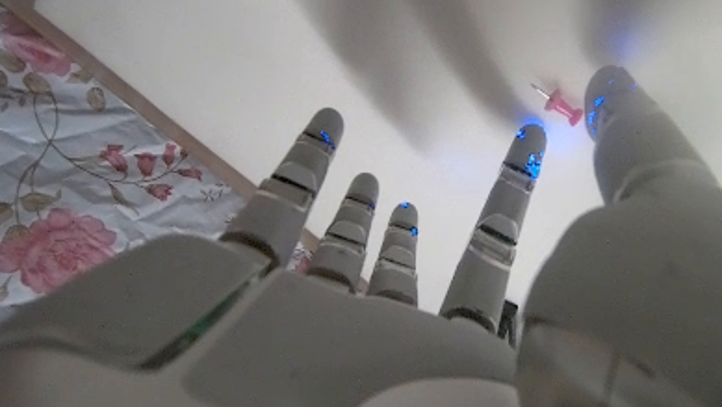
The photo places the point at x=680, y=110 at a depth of 12.7 cm.
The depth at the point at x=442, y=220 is 29.3 cm.
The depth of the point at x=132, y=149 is 54.9 cm.
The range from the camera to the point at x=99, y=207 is 52.9 cm.
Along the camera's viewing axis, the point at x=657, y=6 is 10.9 cm out.
